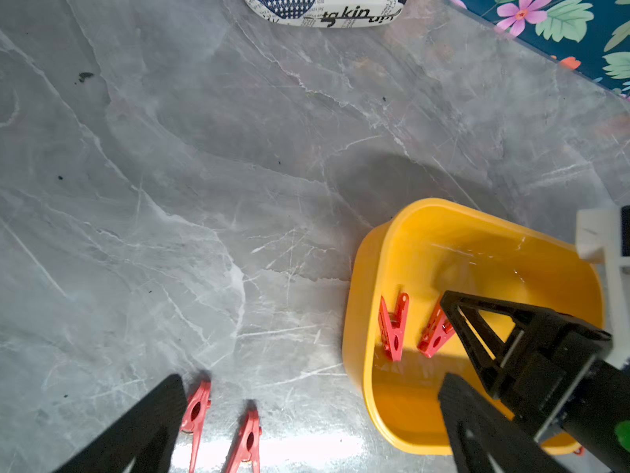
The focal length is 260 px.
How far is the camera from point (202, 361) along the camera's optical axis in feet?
0.65

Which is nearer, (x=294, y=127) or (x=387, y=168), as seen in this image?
(x=294, y=127)

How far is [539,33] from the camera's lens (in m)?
0.34

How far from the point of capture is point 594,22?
325 mm

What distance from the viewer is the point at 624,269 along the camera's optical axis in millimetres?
138

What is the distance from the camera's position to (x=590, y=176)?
36.4 centimetres

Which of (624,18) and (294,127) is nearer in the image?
(294,127)

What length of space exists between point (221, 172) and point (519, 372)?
0.24m

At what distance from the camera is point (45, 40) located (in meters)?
0.18

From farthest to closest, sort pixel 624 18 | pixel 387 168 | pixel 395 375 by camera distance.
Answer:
pixel 624 18, pixel 387 168, pixel 395 375

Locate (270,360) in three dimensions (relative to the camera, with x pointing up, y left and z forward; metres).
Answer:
(-0.093, 0.035, 0.211)

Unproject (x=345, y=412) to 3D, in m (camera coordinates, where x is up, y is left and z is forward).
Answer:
(-0.141, -0.026, 0.226)

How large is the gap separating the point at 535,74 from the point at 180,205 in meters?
0.45

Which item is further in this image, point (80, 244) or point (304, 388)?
point (304, 388)

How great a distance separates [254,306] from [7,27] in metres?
0.24

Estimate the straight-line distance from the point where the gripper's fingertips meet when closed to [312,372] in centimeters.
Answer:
13.7

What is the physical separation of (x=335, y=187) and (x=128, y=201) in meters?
0.16

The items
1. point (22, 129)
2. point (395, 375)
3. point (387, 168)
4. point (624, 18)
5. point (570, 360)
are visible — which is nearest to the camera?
point (570, 360)

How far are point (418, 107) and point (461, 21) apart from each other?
0.433 feet

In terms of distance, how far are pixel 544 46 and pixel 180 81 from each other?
0.47 m

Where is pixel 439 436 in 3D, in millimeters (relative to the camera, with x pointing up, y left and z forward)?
(-135, -90, 189)

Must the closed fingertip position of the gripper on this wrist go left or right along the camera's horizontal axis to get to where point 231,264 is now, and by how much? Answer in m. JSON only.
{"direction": "left", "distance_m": 0.067}

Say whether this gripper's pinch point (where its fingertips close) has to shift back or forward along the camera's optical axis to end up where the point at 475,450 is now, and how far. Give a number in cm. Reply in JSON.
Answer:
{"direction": "back", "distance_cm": 1.8}

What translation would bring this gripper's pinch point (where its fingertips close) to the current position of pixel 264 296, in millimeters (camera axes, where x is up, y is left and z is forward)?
(5, 43, 119)

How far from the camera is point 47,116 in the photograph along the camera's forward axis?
0.18m

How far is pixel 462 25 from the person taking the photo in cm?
31.2

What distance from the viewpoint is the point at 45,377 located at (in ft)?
0.56
